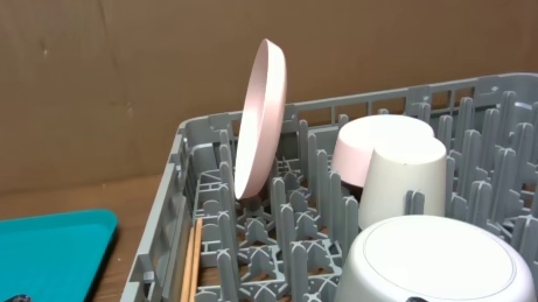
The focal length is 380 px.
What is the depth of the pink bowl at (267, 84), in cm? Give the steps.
True span ≈ 15.5 cm
Edge pixels: (249, 197), (274, 45)
Span in pixels = sqrt((274 - 249)^2 + (197 - 45)^2) = 154 px
Distance from the camera = focal length * true span / span in pixels = 380 * 15.5 / 154 = 38.2 cm
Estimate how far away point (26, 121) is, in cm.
61.7
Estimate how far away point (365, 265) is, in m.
0.23
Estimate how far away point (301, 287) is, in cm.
27.5
